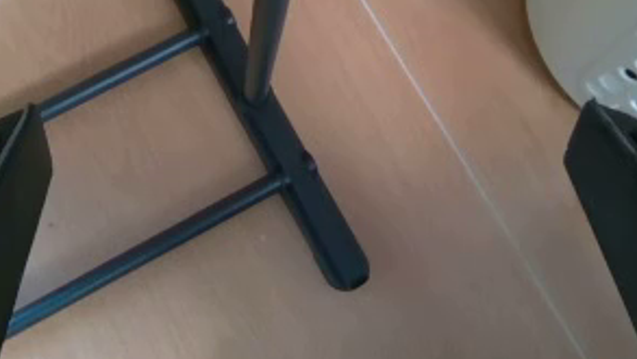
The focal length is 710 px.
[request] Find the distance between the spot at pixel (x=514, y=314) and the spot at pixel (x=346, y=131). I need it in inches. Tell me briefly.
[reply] Straight line: 9 inches.
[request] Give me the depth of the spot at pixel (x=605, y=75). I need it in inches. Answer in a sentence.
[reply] Its depth is about 25 inches.
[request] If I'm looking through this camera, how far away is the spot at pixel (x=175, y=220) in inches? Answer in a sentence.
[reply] I'd estimate 26 inches.
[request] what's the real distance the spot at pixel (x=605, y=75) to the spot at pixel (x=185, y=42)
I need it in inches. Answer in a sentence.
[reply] They're about 15 inches apart.
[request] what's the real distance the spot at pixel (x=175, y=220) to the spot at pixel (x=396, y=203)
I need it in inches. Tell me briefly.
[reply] About 8 inches.
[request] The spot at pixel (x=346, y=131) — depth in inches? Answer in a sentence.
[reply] The depth is 28 inches.
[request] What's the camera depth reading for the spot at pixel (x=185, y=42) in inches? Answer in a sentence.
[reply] That's 26 inches.
